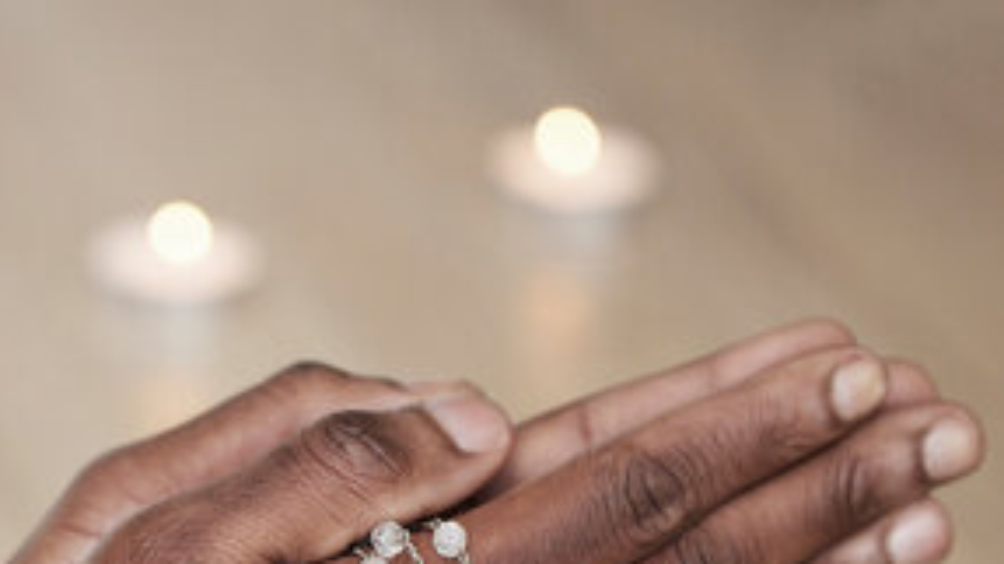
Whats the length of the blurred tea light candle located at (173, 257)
Around 1.7 inches long.

